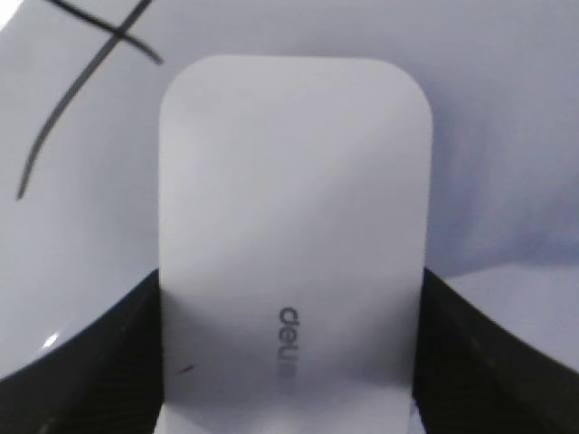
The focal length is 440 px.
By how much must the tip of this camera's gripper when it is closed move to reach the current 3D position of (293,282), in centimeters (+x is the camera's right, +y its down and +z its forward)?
(0.2, -0.6, -1.8)

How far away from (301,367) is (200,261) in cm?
3.5

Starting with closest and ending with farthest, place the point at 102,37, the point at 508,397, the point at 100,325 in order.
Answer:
the point at 508,397 < the point at 100,325 < the point at 102,37

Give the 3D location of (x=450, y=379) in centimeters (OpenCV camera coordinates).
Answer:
(3.1, 3.5, 8.7)

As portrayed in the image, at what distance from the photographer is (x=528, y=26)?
134 mm

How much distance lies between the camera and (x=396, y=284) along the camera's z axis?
0.103 meters

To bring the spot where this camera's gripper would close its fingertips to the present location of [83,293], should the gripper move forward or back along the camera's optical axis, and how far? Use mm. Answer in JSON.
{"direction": "forward", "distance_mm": 24}

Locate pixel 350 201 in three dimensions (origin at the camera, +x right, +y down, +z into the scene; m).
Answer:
(0.013, 0.000, 0.101)

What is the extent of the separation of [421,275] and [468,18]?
81mm

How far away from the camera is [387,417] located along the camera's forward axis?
0.110m

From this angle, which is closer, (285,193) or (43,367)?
(43,367)

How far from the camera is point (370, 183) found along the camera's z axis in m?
0.101

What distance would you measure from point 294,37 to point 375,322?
0.276 feet

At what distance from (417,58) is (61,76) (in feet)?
0.344

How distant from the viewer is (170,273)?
0.337 feet

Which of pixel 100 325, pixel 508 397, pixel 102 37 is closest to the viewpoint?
pixel 508 397

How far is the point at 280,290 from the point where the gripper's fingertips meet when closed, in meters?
0.018

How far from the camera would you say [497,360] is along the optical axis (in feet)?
0.247

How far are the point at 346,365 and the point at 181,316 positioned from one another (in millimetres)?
41

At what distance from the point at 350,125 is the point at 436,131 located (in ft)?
0.168

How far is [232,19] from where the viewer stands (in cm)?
13.0

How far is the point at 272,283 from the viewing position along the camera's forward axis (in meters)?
0.103

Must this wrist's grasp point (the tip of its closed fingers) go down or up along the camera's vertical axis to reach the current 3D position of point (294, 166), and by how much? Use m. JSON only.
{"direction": "up", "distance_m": 0.033}

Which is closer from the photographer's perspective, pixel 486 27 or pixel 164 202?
pixel 164 202

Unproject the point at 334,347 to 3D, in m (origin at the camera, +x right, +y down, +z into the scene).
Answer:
(0.010, 0.035, 0.106)

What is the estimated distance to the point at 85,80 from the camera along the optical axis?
0.130m
